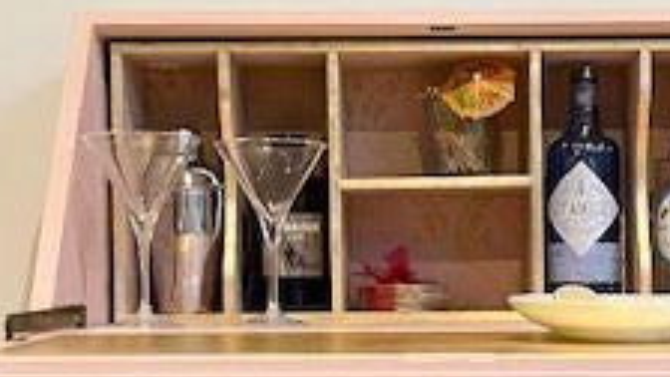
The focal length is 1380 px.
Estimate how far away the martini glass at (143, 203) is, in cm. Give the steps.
Edge pixels: (96, 131), (151, 322)
Physical size ~ 22.4 cm
Size in pixels = sqrt((151 - 96)**2 + (322 - 131)**2) = 199 px
Distance = focal length * physical size / size in pixels = 1380 * 22.4 / 199 = 155.3 cm
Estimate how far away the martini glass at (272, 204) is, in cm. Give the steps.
Edge pixels: (226, 137), (276, 321)
Physical size ~ 21.4 cm
Size in pixels = sqrt((276 - 226)**2 + (321 - 137)**2) = 191 px
Distance = focal length * physical size / size in pixels = 1380 * 21.4 / 191 = 154.6 cm
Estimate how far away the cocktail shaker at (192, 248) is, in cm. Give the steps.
Edge pixels: (195, 163), (195, 314)
Physical size ~ 18.1 cm
Size in pixels = 314 - 163 = 151 px
Distance = focal length * physical size / size in pixels = 1380 * 18.1 / 151 = 165.4 cm
